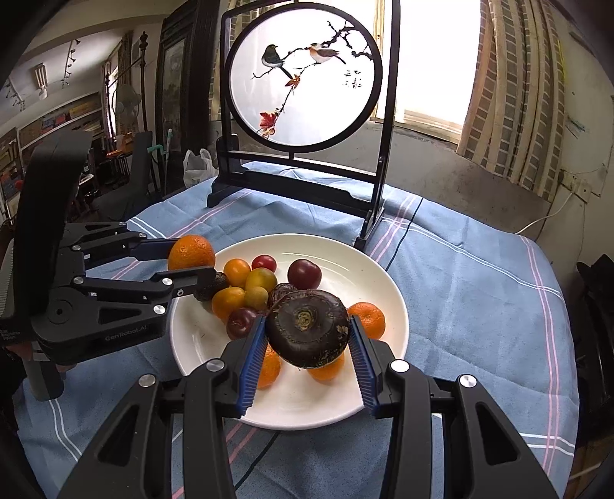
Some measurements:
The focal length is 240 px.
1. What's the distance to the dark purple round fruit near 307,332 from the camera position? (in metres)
around 0.108 metres
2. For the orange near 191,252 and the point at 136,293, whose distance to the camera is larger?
the orange near 191,252
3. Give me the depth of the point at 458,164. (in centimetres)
around 78.6 centimetres
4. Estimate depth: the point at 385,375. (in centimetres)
around 7.5 centimetres
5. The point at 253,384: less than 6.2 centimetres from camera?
nope
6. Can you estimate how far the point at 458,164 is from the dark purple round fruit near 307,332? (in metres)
around 1.026 metres
